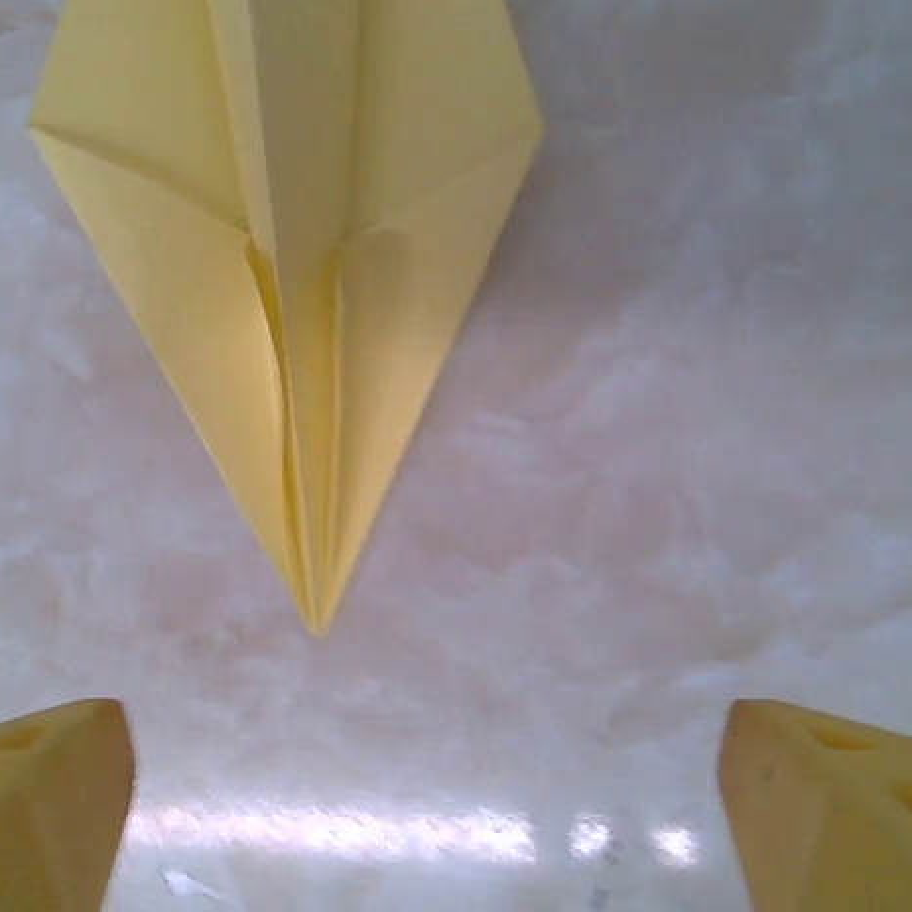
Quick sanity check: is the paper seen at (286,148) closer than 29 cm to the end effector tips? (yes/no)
yes
